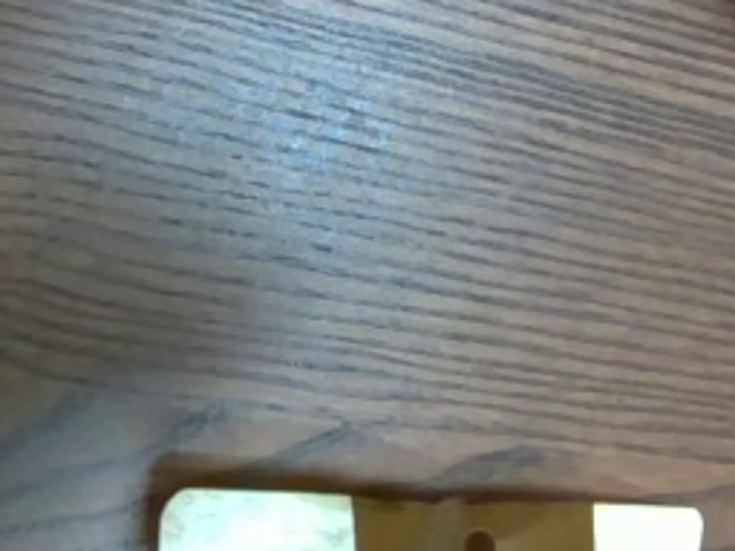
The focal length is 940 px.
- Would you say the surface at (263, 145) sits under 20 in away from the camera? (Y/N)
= Y
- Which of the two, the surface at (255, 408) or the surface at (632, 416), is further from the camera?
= surface at (632, 416)
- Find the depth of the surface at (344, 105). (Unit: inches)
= 8.2
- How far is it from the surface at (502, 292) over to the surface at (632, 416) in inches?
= 2.1
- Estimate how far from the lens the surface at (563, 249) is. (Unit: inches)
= 9.2
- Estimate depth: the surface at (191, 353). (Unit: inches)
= 8.2
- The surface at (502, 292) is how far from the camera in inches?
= 9.1
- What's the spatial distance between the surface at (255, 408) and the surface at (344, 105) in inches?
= 2.8
